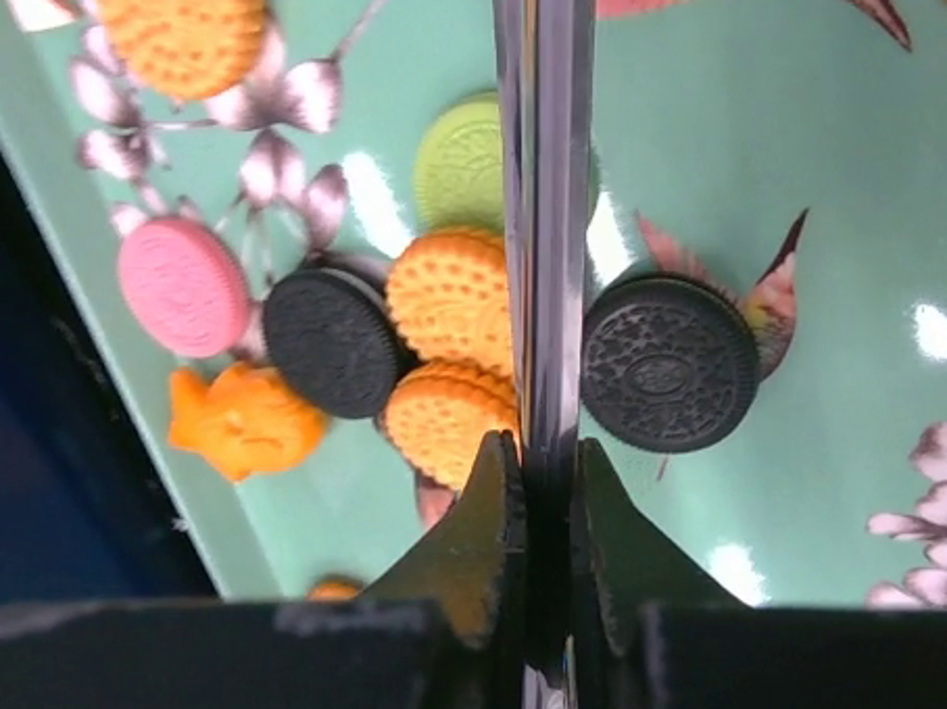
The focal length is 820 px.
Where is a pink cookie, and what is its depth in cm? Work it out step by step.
Location: (182, 280)
Edge pixels: (146, 223), (223, 351)
Span in pixels = sqrt((223 - 146)^2 + (351 - 223)^2) = 149 px
Physical span: about 4.5 cm
Depth = focal length * physical span / span in pixels = 820 * 4.5 / 149 = 24.8 cm
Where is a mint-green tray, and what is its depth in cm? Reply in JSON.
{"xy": [756, 103], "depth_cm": 17.4}
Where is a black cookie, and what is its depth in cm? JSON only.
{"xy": [668, 347], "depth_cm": 19.2}
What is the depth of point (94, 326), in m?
0.26
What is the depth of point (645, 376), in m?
0.20
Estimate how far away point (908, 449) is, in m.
0.20
